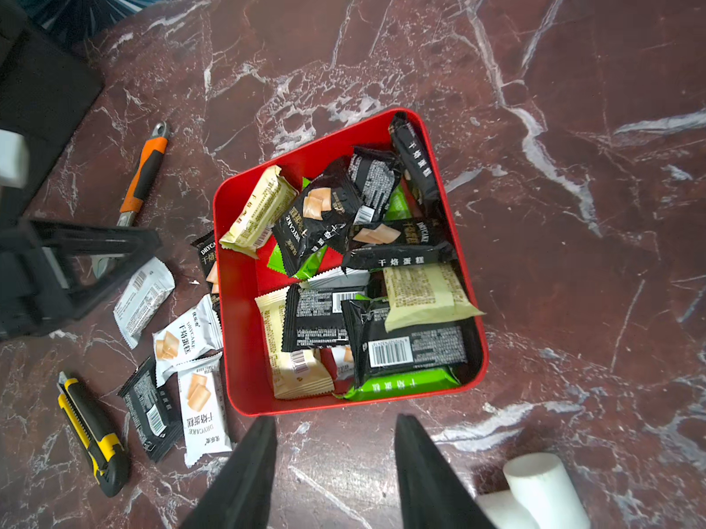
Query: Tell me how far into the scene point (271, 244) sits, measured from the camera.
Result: 29.5 centimetres
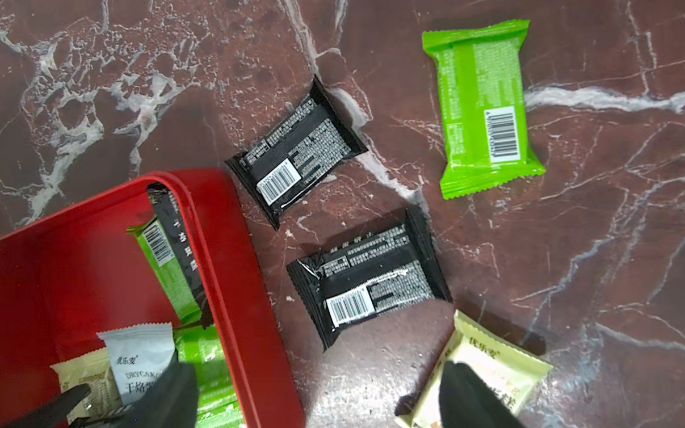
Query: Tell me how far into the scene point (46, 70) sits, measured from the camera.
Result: 27.4 centimetres
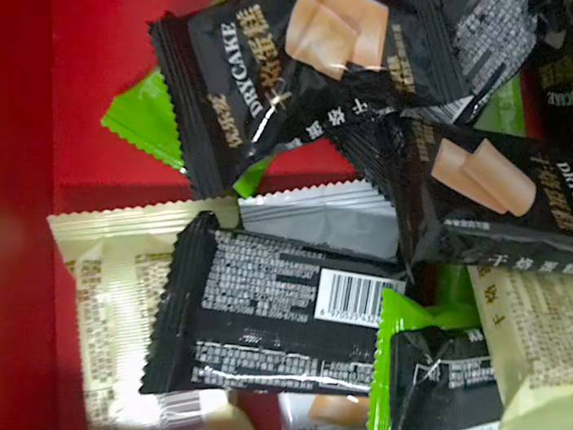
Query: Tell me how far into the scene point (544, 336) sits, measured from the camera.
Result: 13.8 centimetres
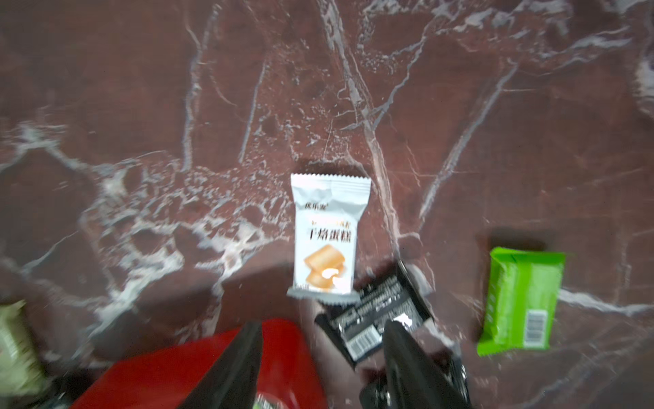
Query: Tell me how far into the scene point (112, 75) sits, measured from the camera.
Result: 16.0 centimetres
